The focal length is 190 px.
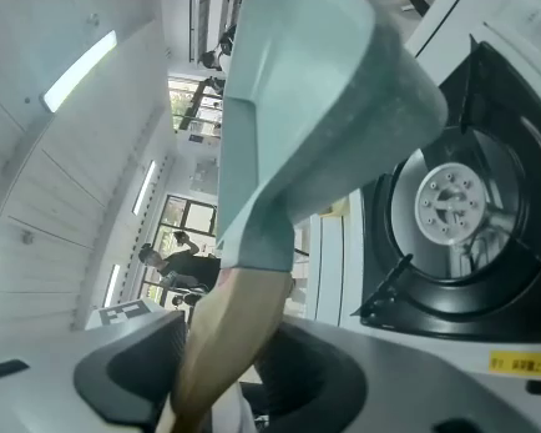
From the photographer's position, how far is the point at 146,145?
298.4 cm

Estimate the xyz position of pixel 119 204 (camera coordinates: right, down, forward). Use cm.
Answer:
(-249.5, -22.7, 248.3)

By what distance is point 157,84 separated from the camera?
2.91 m

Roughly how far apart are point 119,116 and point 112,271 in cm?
253.0

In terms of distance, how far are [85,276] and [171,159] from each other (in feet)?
11.87

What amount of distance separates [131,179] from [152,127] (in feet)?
3.99

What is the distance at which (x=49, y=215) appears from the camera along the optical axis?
114.0 cm

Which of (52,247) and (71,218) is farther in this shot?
(71,218)

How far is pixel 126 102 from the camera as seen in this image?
2.14 metres

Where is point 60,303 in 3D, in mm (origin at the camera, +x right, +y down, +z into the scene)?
(-2662, 1194, 1352)

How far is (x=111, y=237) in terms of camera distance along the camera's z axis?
237.0 centimetres

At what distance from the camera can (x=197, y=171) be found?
183.83 inches

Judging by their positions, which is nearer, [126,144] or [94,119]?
[94,119]

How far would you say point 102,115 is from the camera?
1.69 meters

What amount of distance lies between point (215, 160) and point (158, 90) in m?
2.37

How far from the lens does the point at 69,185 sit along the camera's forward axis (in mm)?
1392
